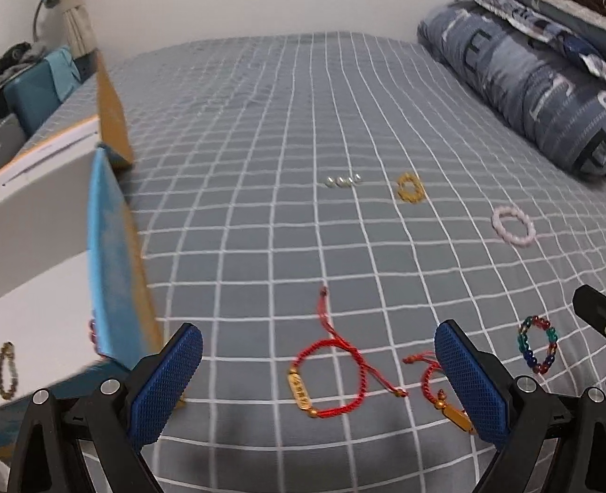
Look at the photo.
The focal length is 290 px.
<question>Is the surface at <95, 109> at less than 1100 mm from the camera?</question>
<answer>Yes.</answer>
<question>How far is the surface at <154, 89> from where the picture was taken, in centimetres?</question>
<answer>70.8 cm.</answer>
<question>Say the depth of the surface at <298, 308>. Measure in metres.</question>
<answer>0.250 m.</answer>
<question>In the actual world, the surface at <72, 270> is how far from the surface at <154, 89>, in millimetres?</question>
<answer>693 mm.</answer>
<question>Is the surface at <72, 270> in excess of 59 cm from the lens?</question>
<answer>No.</answer>
